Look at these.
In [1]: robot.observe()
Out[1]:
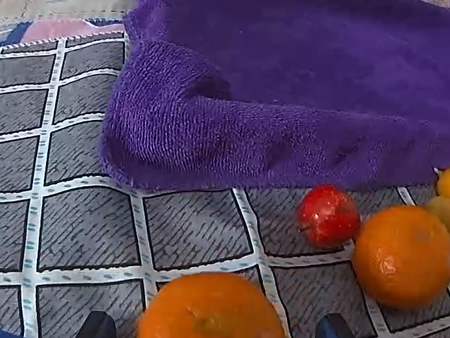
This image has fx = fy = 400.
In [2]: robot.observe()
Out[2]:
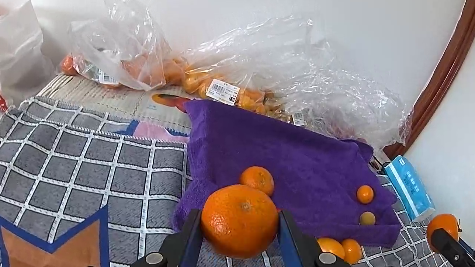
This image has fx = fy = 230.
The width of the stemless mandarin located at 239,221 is 1.5 inches.
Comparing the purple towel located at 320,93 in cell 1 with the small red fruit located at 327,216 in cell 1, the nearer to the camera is the small red fruit.
